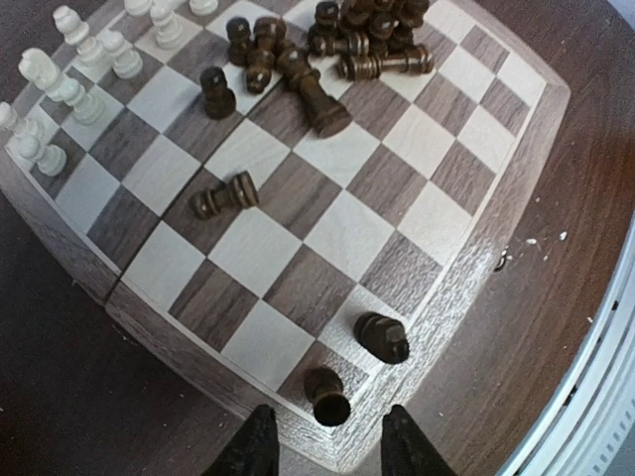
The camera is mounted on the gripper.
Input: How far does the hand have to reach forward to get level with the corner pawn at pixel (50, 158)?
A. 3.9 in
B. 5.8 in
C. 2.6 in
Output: C
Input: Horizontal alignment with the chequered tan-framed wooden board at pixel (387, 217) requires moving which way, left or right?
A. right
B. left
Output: A
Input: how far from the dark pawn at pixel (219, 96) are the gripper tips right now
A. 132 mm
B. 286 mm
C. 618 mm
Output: A
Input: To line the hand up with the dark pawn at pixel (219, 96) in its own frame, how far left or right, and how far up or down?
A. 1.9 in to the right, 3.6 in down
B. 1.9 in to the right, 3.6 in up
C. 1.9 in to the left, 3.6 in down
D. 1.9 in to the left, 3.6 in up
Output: D
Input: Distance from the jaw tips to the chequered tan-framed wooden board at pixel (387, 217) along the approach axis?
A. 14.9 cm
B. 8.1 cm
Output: B
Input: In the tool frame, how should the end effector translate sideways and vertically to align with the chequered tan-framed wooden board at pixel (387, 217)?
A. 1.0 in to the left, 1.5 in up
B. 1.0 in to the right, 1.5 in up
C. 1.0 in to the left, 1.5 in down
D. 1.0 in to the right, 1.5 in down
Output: B
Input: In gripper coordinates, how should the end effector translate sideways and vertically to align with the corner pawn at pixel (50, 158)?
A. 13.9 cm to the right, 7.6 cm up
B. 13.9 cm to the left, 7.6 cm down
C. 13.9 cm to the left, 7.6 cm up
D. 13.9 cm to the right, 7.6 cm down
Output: C
